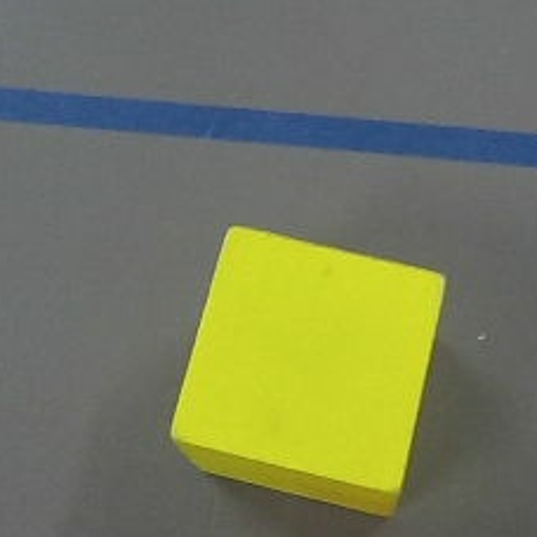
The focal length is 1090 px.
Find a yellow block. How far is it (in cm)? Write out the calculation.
Pixel: (300, 401)
Opposite edges: (196, 340), (419, 396)
Size in pixels = √((419 - 196)² + (396 - 340)²) = 230 px
Actual size ≈ 4.2 cm
Distance from the camera = focal length × actual size / size in pixels = 1090 × 4.2 / 230 = 19.9 cm
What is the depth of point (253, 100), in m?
0.273
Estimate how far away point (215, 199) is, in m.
0.265
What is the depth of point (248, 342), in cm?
20.0
